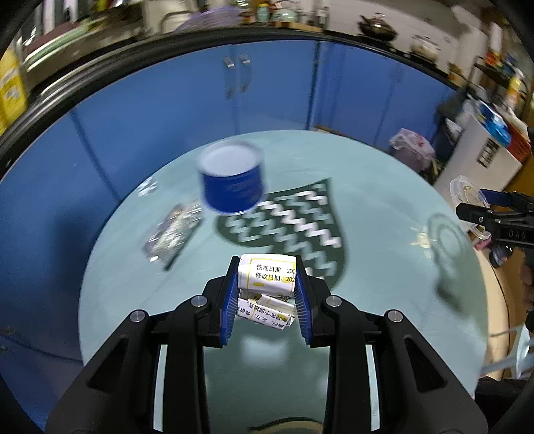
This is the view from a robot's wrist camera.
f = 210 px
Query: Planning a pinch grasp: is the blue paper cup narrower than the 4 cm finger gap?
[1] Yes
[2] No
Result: [2] No
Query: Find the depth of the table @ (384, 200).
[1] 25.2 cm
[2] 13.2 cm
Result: [1] 25.2 cm
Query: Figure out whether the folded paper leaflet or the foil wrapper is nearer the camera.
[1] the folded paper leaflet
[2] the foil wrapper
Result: [1] the folded paper leaflet
